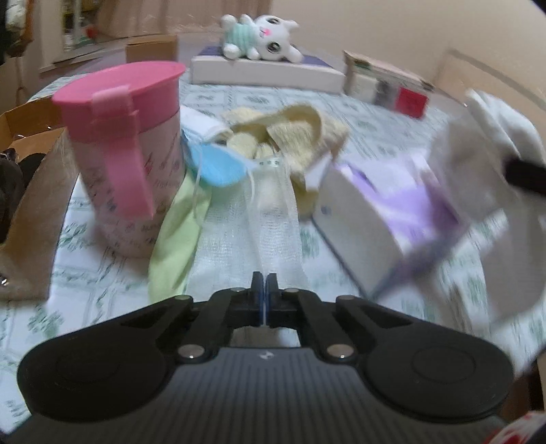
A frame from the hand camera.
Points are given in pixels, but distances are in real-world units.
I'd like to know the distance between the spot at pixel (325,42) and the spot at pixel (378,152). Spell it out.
one hundred twenty-two centimetres
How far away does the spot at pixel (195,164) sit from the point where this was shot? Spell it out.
eighteen centimetres
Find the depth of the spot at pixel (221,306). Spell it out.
nine centimetres
